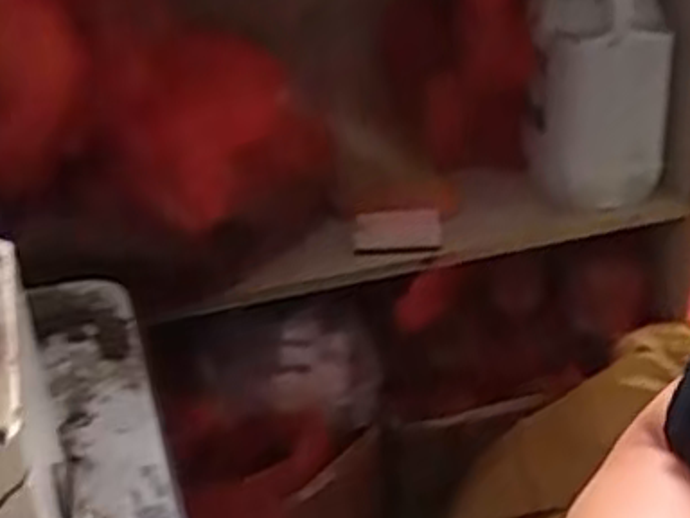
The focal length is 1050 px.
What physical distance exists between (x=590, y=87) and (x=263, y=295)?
442 millimetres

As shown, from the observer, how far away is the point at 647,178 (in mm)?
1226

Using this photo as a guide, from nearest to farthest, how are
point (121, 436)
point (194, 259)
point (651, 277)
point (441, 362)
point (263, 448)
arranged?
point (121, 436), point (194, 259), point (263, 448), point (441, 362), point (651, 277)

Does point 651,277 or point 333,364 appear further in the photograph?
point 651,277

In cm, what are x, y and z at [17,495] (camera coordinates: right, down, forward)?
(-10.7, 7.7, 34.1)

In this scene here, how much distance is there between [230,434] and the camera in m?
1.091

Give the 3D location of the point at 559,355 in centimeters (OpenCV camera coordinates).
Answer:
(27.2, 12.2, 133.1)

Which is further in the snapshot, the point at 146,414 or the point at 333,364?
the point at 333,364

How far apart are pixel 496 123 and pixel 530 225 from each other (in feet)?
0.458

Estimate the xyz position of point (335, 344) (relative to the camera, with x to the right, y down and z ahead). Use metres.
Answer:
(-0.011, 0.098, 1.202)

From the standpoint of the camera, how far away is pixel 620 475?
37.9cm

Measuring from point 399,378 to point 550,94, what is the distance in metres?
0.369

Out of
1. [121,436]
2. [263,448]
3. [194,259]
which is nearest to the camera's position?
[121,436]

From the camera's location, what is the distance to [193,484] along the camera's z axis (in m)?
1.023

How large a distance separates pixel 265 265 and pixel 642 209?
46.0cm

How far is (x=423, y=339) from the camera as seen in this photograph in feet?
3.976

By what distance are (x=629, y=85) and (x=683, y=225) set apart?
11.19 inches

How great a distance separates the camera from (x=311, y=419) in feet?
3.814

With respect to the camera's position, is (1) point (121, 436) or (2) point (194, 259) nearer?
(1) point (121, 436)

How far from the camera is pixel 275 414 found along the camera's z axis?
114.2 centimetres

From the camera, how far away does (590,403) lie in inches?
41.02

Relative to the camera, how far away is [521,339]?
129.6 centimetres

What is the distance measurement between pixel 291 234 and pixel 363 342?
0.146m
